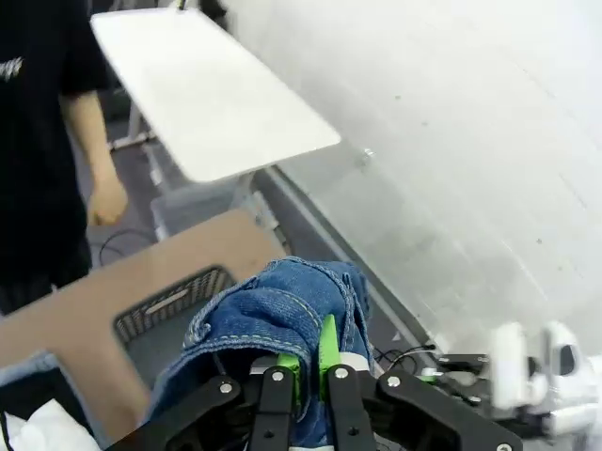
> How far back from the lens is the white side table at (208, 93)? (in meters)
1.069
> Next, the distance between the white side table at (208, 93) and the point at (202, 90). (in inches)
1.0
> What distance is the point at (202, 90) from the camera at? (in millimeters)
1071
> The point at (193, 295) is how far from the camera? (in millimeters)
587
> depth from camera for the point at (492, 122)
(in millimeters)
1180
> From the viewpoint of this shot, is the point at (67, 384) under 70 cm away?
Yes.
